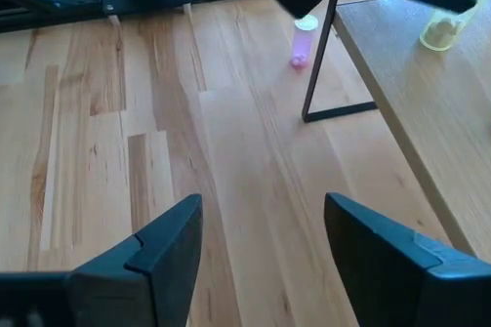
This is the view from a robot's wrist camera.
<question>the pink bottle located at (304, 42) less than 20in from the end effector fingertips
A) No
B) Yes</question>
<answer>B)</answer>
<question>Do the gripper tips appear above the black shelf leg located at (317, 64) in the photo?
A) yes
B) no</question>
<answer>B)</answer>
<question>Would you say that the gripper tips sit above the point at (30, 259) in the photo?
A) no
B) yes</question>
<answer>B)</answer>
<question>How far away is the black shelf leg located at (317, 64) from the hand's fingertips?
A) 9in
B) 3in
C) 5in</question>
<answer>A)</answer>
